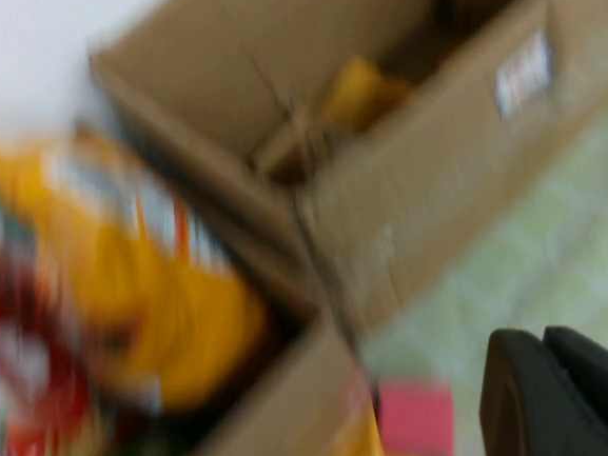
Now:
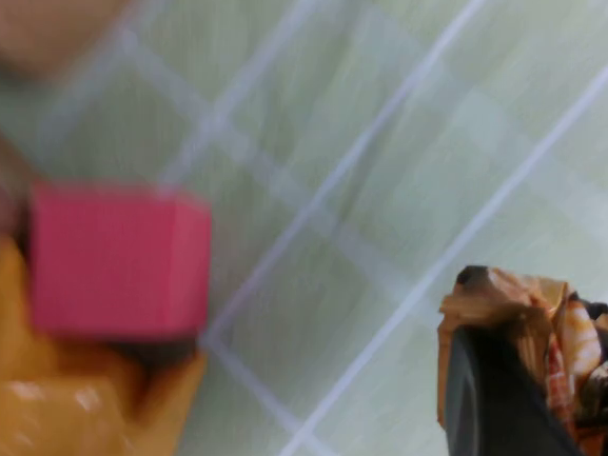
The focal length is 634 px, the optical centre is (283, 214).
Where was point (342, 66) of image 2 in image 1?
[499, 284]
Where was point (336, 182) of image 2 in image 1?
hidden
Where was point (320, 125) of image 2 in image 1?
[488, 319]
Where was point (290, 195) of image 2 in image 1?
[471, 361]
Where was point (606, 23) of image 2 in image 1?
out of view
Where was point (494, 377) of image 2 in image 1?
on the gripper
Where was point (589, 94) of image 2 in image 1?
out of view
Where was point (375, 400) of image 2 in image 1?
out of view
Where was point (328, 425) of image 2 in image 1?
out of view
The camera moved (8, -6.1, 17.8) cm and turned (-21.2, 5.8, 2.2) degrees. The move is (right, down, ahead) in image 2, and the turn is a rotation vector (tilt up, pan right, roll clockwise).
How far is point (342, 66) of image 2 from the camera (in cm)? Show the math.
Same point in image 1: (499, 284)
Lens distortion: small
Corrected for the turn = (499, 284) rotated by (21.2, -5.8, -2.2) degrees = (432, 39)
Shift in x = 432 - 342 = 90 px
Pixels from centre = 432 - 283 = 149 px
Depth = (focal length * move right - pixels from centre * move ahead) / shift = (634 * 8 - 149 * 17.8) / 90 = (5072 - 2652.2) / 90 = 2419.8 / 90 = 26.9 cm
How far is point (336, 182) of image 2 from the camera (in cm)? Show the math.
Same point in image 1: hidden, so can't triangulate
Depth by eye: about 27.0 cm
